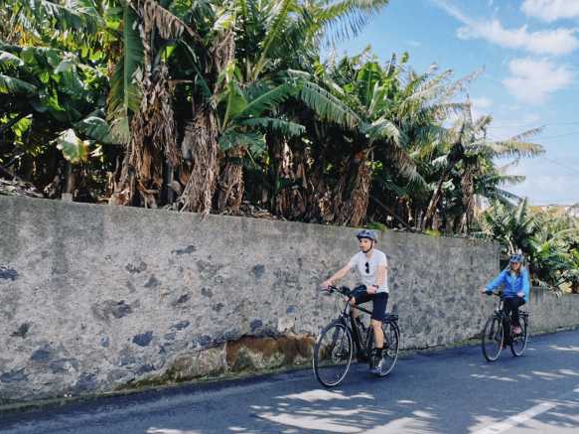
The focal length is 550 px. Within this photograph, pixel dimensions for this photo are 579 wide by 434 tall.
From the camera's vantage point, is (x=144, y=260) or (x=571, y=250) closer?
(x=144, y=260)

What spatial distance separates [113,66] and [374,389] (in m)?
5.92

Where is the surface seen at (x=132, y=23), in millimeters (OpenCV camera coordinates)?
(-2147, -2660, 7724)

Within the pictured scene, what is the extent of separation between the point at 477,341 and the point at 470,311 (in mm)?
728

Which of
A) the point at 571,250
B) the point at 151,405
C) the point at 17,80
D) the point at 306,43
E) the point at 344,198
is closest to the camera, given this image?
the point at 151,405

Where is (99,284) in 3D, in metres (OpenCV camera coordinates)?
(-2.09, 0.75, 6.25)

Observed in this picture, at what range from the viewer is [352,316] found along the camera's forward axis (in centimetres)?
744

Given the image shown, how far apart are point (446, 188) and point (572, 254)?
45.3 feet

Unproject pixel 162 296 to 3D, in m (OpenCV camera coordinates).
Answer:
(-1.54, 0.97, 6.85)

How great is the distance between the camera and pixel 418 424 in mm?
5311

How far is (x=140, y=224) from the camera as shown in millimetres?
6674

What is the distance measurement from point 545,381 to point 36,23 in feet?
29.8

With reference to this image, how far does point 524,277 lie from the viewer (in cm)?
969

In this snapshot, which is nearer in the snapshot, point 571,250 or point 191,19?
point 191,19

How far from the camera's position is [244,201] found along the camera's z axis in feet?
33.7

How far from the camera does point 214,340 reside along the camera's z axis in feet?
24.2

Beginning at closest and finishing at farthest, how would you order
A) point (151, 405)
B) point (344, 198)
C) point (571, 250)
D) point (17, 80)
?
point (151, 405) → point (17, 80) → point (344, 198) → point (571, 250)

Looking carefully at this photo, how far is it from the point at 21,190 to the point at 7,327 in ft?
9.52

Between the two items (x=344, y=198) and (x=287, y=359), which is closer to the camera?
(x=287, y=359)

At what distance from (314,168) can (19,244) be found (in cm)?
684

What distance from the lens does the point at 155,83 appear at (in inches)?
307

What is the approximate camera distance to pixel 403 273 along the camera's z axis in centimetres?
1063

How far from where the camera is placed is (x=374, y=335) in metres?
7.39
